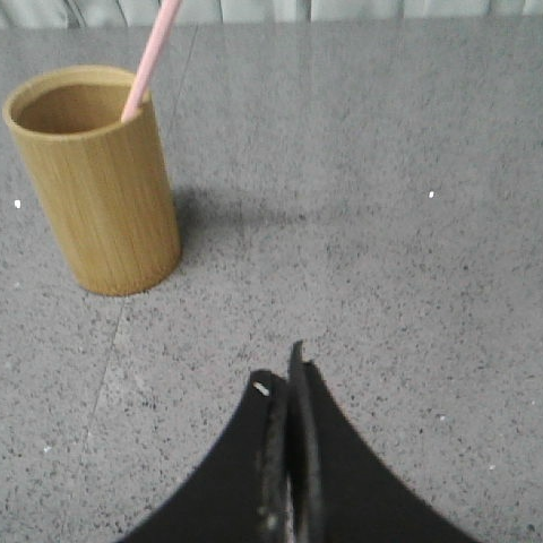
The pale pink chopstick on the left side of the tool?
yes
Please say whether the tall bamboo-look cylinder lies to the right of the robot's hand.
no
